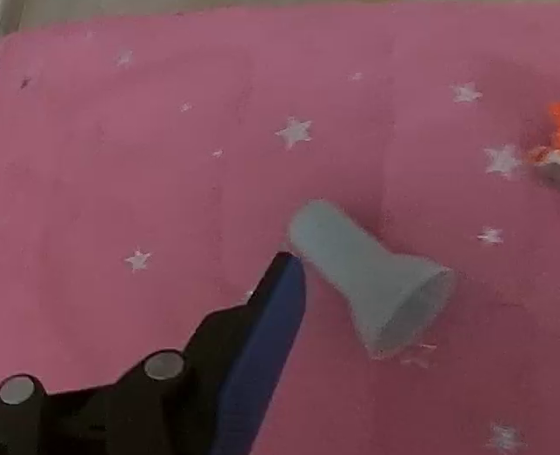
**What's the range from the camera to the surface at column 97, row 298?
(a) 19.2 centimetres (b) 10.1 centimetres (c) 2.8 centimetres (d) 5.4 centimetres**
(a) 19.2 centimetres

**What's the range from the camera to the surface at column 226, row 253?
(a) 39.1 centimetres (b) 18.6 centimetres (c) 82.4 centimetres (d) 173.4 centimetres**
(b) 18.6 centimetres

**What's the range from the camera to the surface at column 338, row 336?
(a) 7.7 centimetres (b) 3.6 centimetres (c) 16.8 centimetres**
(c) 16.8 centimetres

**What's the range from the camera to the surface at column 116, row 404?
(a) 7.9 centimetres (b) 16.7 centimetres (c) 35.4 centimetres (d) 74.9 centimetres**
(a) 7.9 centimetres

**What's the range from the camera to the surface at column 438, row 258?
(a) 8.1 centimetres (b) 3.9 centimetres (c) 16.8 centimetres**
(c) 16.8 centimetres

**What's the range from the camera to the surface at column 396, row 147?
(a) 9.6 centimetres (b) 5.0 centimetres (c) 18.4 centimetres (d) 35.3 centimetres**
(c) 18.4 centimetres

